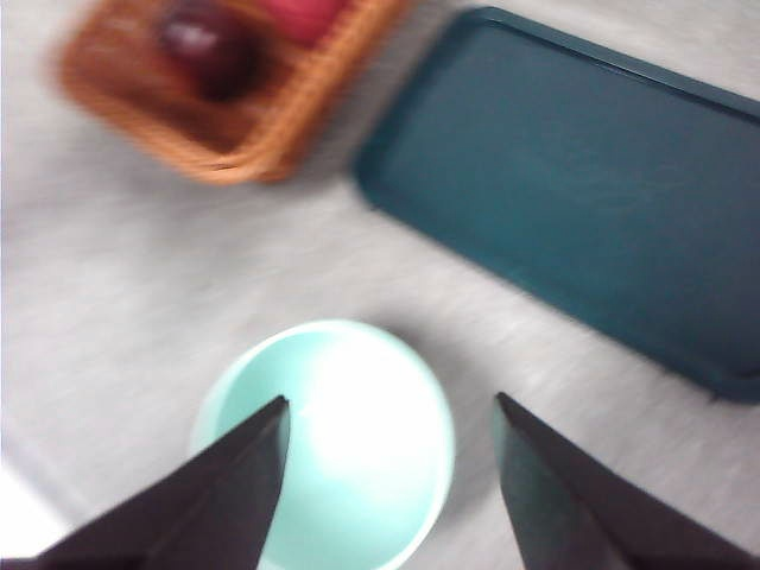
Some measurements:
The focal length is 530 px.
the dark teal tray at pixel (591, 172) gripper-relative location ... 12 cm to the right, 2 cm up, 21 cm forward
